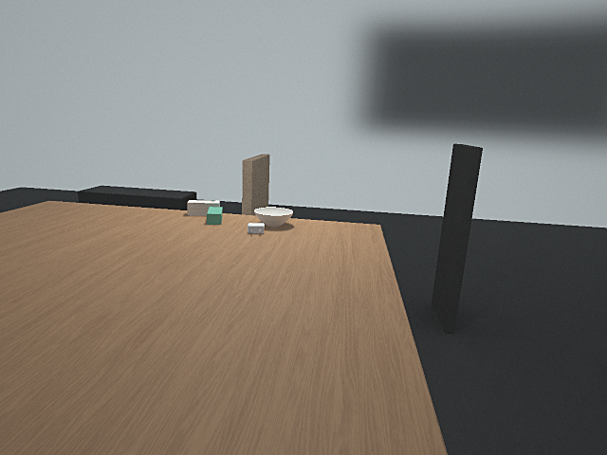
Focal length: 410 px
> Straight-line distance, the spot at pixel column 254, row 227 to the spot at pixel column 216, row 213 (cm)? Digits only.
12.5
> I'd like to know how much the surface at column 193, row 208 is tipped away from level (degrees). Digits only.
88
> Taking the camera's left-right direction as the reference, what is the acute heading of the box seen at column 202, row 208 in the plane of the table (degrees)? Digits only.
8
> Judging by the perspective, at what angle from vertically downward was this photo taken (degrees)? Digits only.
76
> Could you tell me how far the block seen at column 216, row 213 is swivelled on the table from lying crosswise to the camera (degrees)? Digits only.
81
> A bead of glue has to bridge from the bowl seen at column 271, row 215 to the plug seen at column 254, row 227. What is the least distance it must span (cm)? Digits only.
2.2
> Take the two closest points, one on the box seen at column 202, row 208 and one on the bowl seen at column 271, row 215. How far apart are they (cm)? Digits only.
11.6
